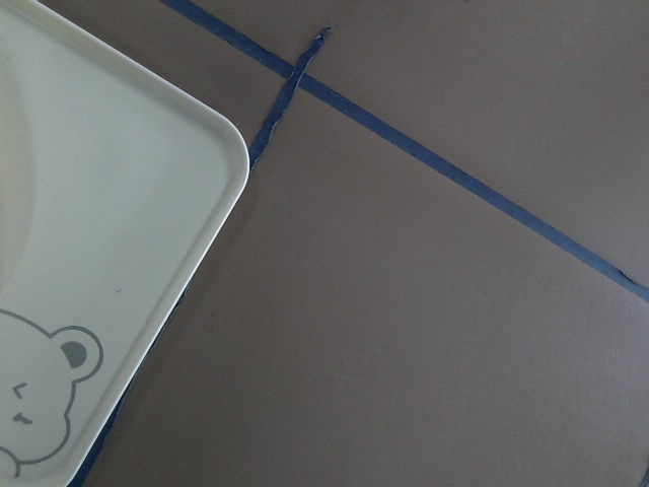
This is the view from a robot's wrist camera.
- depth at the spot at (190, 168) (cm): 30
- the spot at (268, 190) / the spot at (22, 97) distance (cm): 15
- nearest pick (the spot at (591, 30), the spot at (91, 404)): spot at (91, 404)
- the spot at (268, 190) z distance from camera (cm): 31
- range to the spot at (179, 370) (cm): 31
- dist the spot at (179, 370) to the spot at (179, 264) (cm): 7
